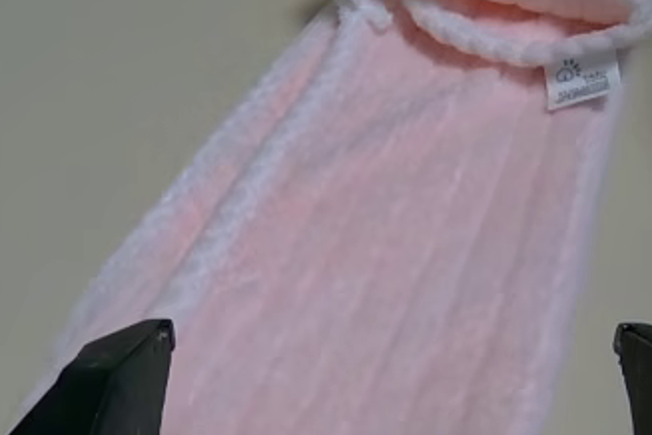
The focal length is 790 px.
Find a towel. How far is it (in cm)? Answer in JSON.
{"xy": [381, 282], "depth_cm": 22.7}
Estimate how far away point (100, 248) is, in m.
0.242
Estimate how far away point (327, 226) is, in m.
0.239
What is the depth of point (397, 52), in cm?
30.2
